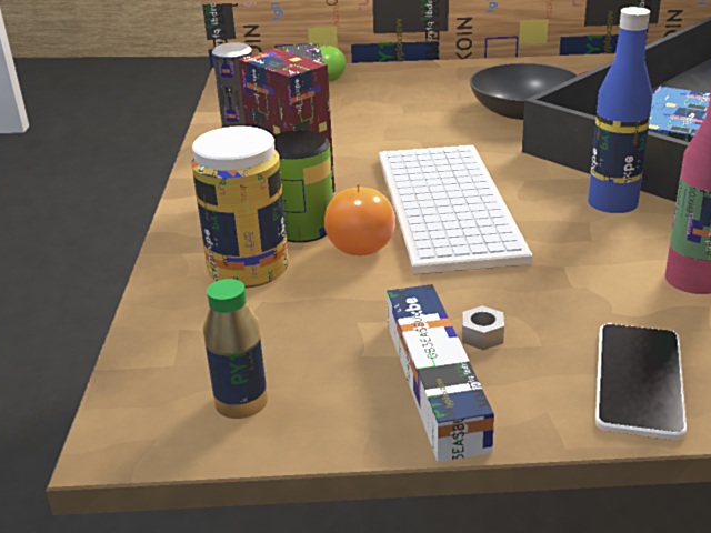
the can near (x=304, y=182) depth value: 970 mm
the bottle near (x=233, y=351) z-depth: 719 mm
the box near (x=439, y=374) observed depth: 726 mm
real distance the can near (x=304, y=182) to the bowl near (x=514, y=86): 547 mm
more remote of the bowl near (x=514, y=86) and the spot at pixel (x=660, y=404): The bowl near (x=514, y=86)
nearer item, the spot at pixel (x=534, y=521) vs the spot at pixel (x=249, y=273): The spot at pixel (x=249, y=273)
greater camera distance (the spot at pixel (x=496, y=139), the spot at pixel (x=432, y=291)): The spot at pixel (x=496, y=139)
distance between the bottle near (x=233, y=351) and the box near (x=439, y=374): 168 mm
